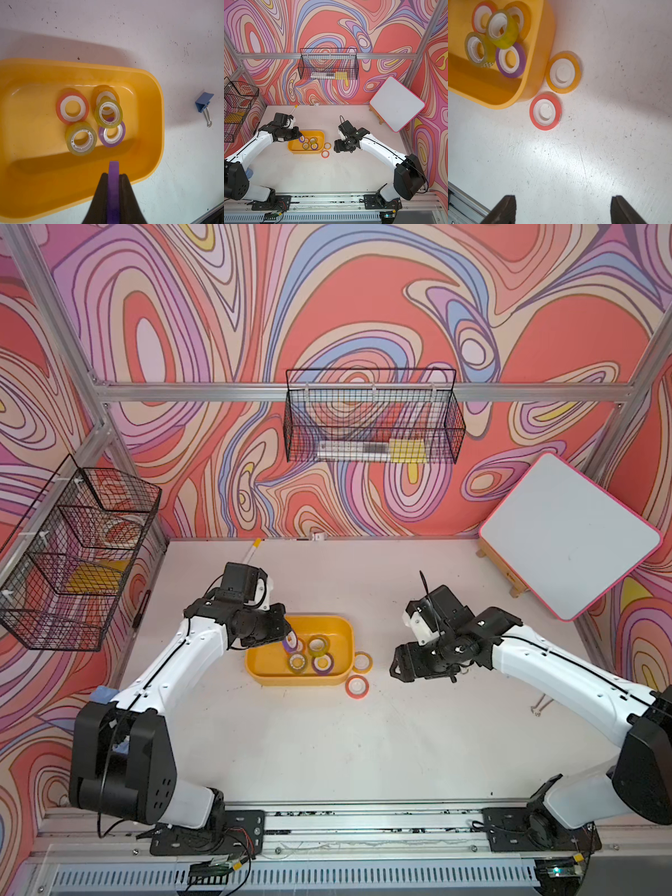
Operator: For the next grasp on the box at (537, 69), shift left or shift right? Tell me briefly.
Robot: Left, I think.
Operator: How far are the tips of the gripper jaws from the red roll at (545, 112)? Tell me briefly.
Robot: About 15.6 centimeters.
Operator: Please estimate how far the box at (537, 69) lies ahead of the gripper tips along its pointing axis. Tell me briefly.
Robot: 13.5 centimeters or so.
Operator: Please report the up or down distance, in the wrist camera image, between the gripper's pointing line and the box at (537, 69). Tell me briefly.
Robot: It's 6.3 centimeters up.
